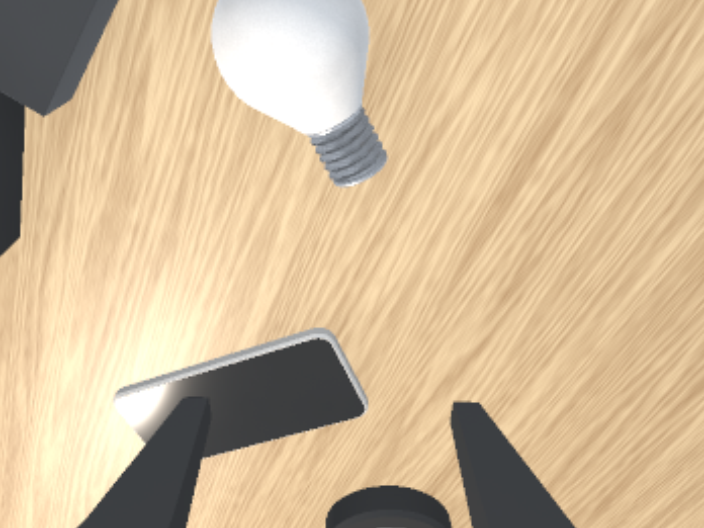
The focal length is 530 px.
does the camera sit more than 40 cm from the bulb at (x=302, y=55)
Reply YES or NO.
NO
The bulb at (x=302, y=55) to the phone at (x=255, y=393), how far? In cm, please. Leave out the unit.
21
The block at (x=43, y=25) is less than 14 cm from camera, true? Reply YES or NO.
NO
Estimate how far from the lens the phone at (x=255, y=393) is. In cm, please. Leave out the unit.
32
depth from camera for the spot at pixel (x=577, y=183)
In cm, please. Leave out the unit.
26
Can you tell if the spot at pixel (x=609, y=340) is more than 50 cm away from the camera? Reply YES or NO.
NO
From the camera, how far is the spot at pixel (x=569, y=504)? In cm, please. Leave out the unit.
39
31 cm — is the spot at pixel (x=144, y=31) closer than that to the camera? Reply YES or NO.
YES
